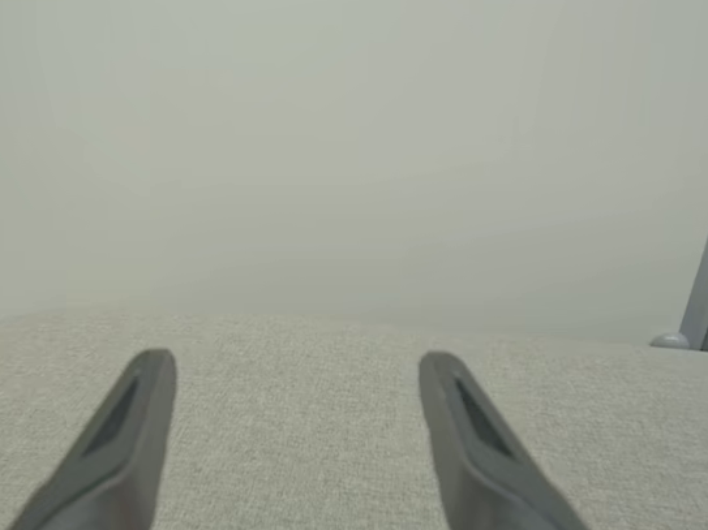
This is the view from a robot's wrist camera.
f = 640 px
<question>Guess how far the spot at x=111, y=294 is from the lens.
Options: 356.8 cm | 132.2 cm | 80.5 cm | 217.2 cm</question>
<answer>80.5 cm</answer>
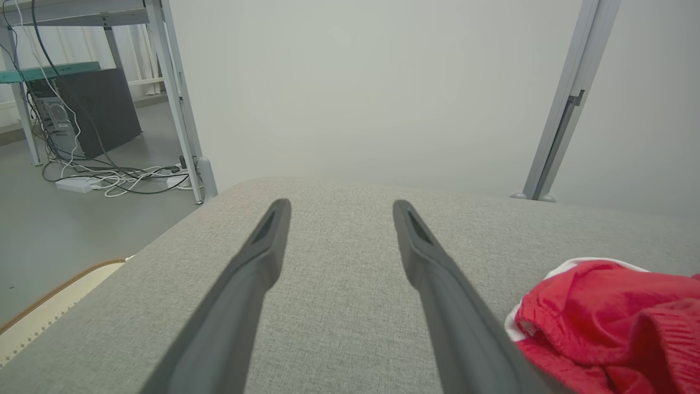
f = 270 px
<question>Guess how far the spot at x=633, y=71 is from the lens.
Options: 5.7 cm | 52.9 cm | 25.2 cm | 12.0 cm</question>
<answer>52.9 cm</answer>
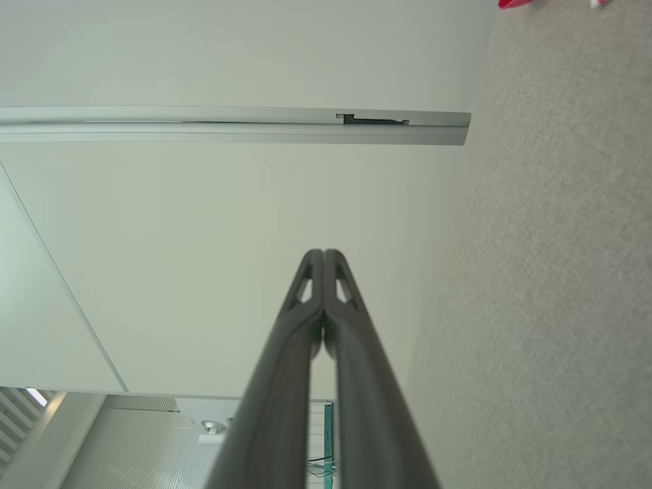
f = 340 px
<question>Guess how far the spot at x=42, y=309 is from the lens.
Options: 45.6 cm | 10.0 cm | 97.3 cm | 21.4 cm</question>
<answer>97.3 cm</answer>
